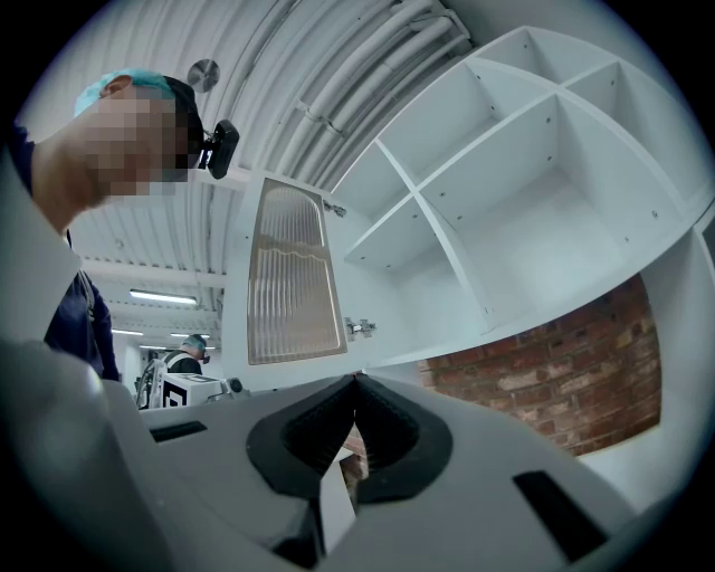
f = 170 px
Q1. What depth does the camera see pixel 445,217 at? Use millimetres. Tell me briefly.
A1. Depth: 406mm.

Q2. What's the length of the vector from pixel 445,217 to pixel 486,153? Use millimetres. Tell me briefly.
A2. Estimated: 188mm.

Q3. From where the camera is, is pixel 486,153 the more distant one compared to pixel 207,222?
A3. No

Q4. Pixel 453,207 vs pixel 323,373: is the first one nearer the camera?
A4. No

